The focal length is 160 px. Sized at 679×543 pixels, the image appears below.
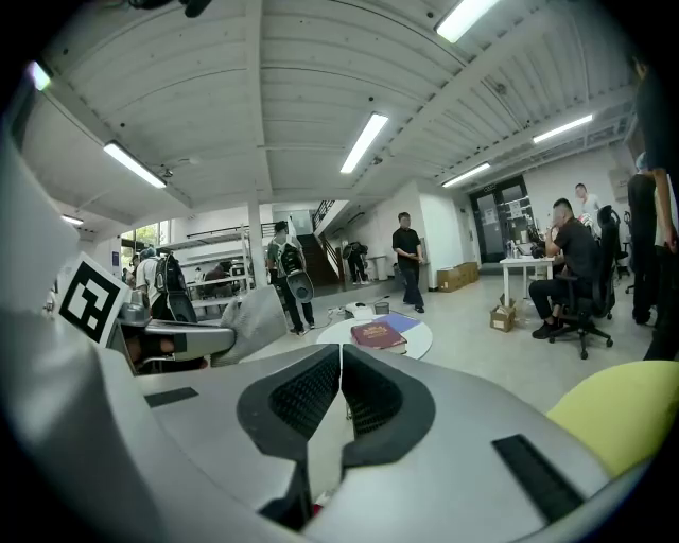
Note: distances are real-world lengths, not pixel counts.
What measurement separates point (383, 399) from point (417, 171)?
165.81 inches

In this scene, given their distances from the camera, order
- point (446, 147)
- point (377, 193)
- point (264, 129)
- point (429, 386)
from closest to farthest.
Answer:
point (429, 386) → point (264, 129) → point (446, 147) → point (377, 193)

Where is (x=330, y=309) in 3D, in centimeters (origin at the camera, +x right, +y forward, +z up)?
(-23.7, 352.2, -95.3)

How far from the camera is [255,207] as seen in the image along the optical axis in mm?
3196

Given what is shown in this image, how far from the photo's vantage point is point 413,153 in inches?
98.60

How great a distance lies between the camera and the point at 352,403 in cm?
8.7

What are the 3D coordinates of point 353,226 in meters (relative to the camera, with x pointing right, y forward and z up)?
(0.466, 5.771, 1.472)

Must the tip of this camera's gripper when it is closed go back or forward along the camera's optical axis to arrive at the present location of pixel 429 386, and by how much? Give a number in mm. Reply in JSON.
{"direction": "back", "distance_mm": 54}

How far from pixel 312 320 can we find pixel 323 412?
2667 mm

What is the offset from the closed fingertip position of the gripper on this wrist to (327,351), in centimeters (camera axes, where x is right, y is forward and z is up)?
(-0.2, -1.3, 0.0)

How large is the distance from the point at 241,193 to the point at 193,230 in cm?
219.8

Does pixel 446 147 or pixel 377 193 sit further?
pixel 377 193

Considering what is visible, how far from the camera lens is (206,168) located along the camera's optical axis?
1.94m

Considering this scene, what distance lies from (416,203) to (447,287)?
207.1 cm

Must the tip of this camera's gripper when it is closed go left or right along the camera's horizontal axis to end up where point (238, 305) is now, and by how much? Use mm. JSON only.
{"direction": "left", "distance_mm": 129}

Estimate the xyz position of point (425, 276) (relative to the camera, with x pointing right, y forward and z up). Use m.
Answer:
(1.935, 3.419, -0.221)

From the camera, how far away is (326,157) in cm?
248.2

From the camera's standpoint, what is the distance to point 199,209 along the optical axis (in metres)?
2.83

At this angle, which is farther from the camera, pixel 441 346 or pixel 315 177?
pixel 315 177

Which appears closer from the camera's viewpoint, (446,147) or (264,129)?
(264,129)

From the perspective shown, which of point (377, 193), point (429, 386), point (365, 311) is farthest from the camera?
point (377, 193)

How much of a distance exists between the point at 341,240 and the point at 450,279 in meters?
3.85

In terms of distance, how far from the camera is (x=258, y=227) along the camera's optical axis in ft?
10.54

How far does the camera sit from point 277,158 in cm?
225.7

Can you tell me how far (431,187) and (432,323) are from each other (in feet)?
11.09

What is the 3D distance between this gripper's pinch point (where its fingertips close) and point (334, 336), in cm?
66.1

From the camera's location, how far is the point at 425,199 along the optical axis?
3431 millimetres
